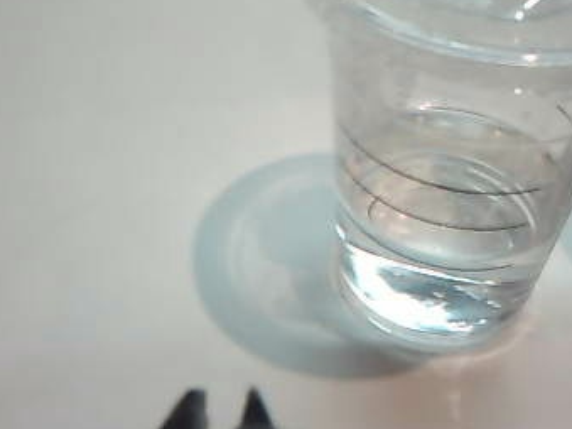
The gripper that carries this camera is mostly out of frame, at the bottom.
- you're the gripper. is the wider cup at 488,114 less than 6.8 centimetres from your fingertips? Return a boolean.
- false
